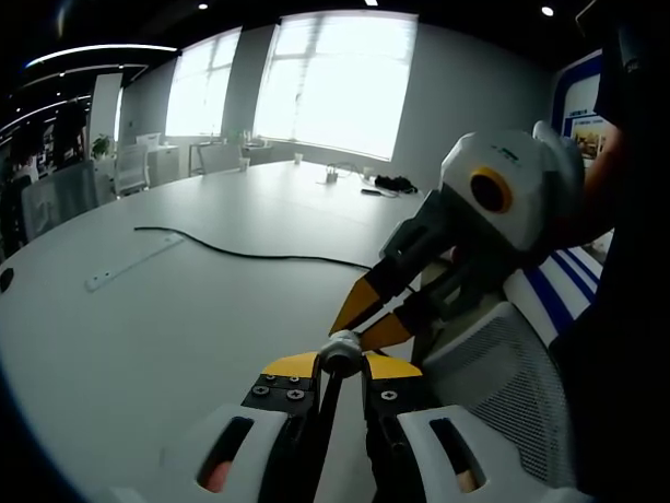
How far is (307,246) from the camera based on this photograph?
591mm

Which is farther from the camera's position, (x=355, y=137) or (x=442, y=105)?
(x=355, y=137)

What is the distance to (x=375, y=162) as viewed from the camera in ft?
7.62

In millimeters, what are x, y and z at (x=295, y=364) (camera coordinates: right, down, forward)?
(-18, 51, 95)

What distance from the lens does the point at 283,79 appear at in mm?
2373

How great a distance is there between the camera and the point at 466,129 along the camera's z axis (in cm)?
177.4

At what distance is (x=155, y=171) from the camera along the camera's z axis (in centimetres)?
255.2

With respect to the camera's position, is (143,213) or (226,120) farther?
(226,120)

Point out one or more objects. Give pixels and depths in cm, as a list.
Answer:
- gland (339, 350): 10.5 cm

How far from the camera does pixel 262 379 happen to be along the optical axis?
81 millimetres

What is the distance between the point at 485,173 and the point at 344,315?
123 mm

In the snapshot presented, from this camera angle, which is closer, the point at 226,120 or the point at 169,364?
the point at 169,364

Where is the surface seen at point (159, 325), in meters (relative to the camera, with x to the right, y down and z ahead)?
(-0.280, 0.117, 0.275)

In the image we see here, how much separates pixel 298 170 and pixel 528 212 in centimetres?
165.5

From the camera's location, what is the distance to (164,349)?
24.4 cm

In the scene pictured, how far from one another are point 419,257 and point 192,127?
4.55 meters

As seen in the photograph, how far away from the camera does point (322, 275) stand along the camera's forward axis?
19.31 inches

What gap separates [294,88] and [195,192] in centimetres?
238.1
